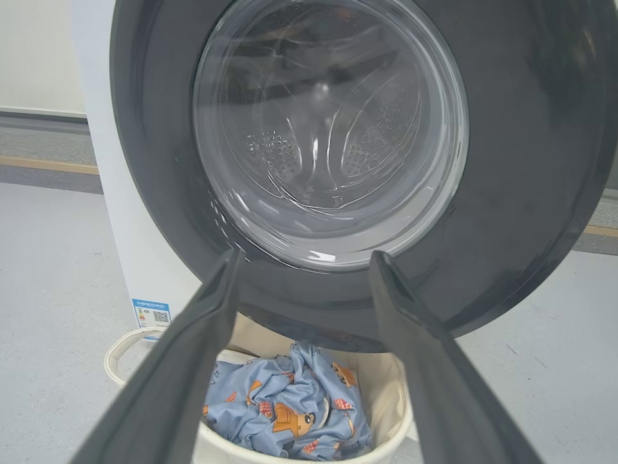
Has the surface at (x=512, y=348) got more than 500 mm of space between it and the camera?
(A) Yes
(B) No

A

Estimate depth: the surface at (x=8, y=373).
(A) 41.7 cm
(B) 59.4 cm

B

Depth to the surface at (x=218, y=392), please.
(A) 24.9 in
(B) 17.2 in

B

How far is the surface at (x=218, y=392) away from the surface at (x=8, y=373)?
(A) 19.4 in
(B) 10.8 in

A

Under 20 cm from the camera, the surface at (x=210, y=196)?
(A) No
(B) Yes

A

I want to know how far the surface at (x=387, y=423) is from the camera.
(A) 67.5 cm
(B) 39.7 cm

B

